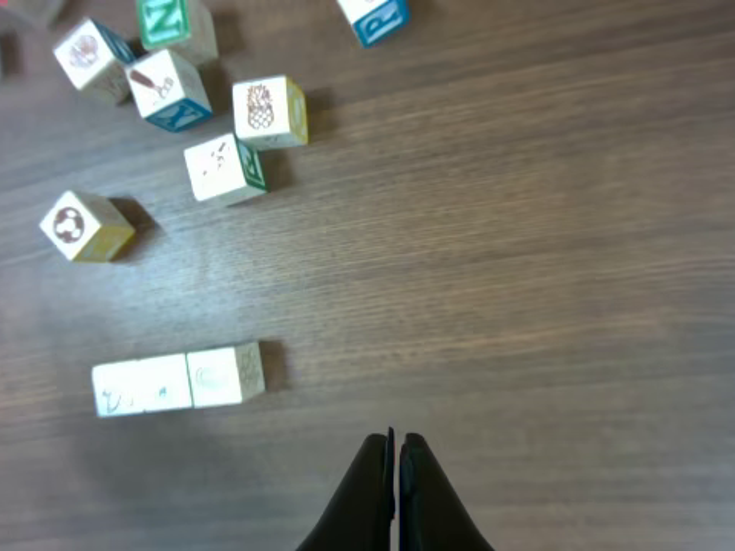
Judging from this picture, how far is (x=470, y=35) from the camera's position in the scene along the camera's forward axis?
27.3 cm

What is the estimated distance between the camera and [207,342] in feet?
1.005

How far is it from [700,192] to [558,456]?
0.158 meters

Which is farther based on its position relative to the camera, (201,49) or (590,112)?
(201,49)

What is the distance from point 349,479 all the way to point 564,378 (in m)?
0.216

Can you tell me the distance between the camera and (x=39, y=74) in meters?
0.337

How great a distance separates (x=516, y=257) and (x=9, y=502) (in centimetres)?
36.5

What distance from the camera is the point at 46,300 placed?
0.333 meters

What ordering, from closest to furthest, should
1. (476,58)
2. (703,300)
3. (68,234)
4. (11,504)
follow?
(703,300) < (476,58) < (68,234) < (11,504)

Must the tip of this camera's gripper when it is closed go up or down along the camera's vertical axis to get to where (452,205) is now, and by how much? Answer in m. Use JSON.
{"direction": "up", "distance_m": 0.073}

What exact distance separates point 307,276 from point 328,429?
90 mm

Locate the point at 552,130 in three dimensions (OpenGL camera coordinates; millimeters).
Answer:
(99, 77, -259)

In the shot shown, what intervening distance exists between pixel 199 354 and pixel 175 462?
8.7 cm

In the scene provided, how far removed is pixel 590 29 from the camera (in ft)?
0.846

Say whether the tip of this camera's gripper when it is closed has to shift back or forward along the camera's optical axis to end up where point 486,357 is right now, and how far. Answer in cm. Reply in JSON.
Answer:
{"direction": "forward", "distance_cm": 17.3}

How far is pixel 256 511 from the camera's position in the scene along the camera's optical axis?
30.1cm

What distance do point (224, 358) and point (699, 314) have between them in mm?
250

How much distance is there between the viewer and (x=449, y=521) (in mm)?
61

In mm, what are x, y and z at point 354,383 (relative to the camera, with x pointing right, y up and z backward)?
(-7, -62, -285)

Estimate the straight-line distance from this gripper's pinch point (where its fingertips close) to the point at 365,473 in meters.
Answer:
0.021

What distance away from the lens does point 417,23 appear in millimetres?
280

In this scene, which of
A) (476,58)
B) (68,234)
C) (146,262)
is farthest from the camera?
(146,262)

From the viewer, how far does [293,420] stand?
0.968ft

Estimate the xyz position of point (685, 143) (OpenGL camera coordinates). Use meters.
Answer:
(0.165, 0.069, -0.247)

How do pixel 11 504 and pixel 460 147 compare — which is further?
pixel 11 504

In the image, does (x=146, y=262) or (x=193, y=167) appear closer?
(x=193, y=167)

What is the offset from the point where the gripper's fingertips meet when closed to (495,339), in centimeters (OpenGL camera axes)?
(6.5, 0.0, -17.2)
